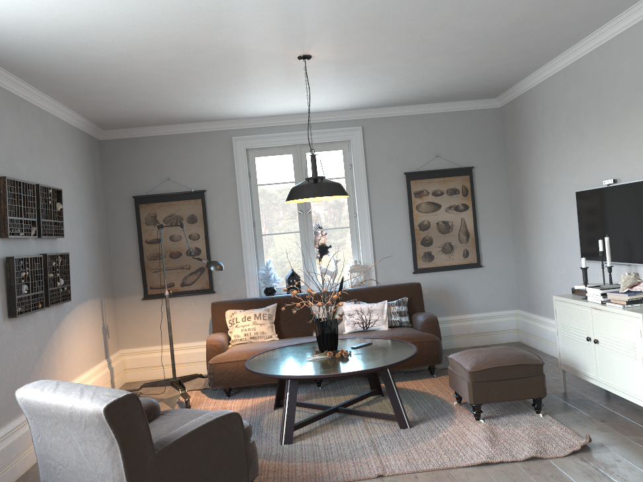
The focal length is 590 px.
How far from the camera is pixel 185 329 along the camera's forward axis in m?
6.45

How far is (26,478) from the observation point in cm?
379

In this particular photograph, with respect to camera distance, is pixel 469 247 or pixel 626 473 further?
pixel 469 247

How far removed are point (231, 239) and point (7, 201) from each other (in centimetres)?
277

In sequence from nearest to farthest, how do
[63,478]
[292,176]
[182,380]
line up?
[63,478]
[182,380]
[292,176]

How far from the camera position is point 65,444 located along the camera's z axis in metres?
2.70

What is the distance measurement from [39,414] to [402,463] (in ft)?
6.56

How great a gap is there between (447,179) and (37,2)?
4582 mm

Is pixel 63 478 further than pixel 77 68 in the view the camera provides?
No

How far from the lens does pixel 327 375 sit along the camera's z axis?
3.79m

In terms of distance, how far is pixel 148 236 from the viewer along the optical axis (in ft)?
20.9

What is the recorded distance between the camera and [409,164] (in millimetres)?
6597

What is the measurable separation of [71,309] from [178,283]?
1.44 meters

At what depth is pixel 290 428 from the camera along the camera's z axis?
3.97 metres

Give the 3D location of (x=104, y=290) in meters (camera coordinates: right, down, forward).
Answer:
(-2.25, 0.51, 6.07)

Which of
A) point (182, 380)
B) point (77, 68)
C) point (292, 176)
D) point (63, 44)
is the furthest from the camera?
point (292, 176)

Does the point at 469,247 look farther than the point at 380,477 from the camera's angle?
Yes

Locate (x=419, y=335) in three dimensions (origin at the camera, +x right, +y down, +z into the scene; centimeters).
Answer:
(89, 86, 532)

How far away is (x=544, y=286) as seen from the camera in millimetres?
5947

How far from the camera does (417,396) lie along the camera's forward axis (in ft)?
15.8

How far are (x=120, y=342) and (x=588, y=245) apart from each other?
188 inches

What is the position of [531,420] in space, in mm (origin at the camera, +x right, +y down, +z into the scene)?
(1411, 1208, 3961)

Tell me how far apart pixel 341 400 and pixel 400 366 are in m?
0.68
